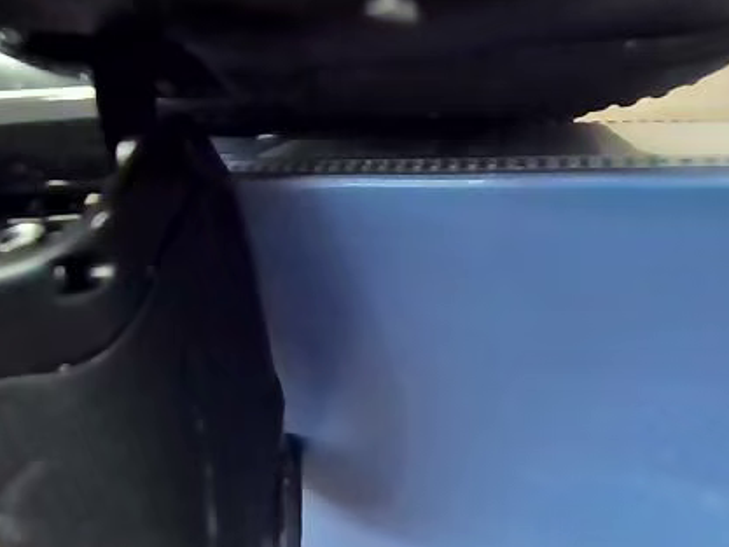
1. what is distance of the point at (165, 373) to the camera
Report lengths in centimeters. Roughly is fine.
6
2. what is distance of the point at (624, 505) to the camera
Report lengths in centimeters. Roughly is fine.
9
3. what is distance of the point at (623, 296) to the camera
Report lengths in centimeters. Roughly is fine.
7
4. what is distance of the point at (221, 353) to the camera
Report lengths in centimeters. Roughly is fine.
7
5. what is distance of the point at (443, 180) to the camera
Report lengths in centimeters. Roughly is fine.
7
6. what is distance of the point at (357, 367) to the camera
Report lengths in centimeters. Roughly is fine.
9
